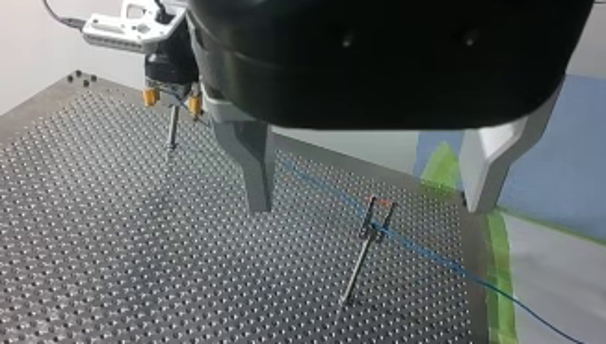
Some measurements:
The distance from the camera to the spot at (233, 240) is 79 cm.
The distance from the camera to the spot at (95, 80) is 109 cm.
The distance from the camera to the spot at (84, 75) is 110 cm.
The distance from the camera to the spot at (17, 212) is 74 cm.
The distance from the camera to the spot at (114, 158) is 89 cm.
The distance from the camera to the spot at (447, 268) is 86 cm.
